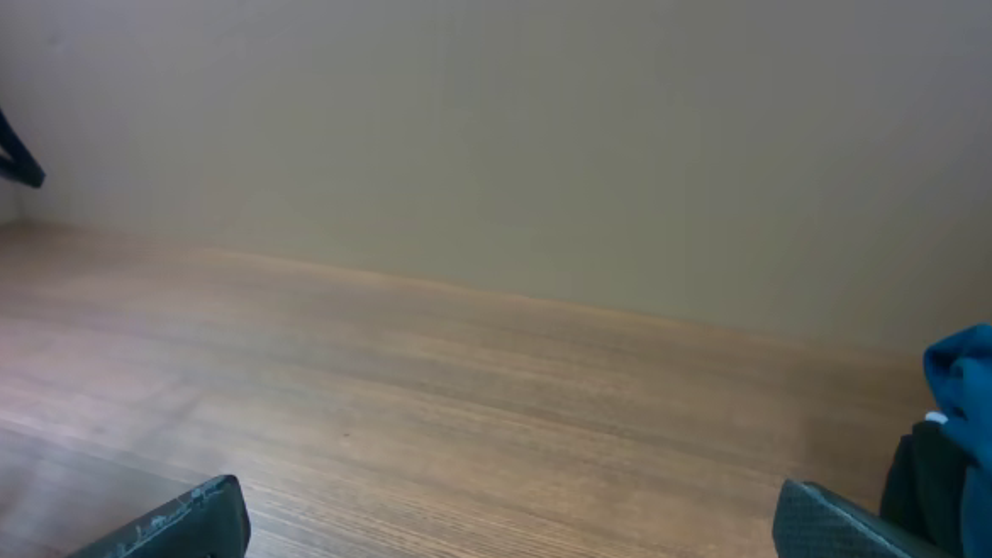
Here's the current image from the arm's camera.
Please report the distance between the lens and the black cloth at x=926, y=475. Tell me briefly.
About 349 mm from the camera.
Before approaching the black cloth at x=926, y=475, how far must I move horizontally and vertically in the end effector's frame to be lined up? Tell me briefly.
You'd move 257 mm to the right and 174 mm down.
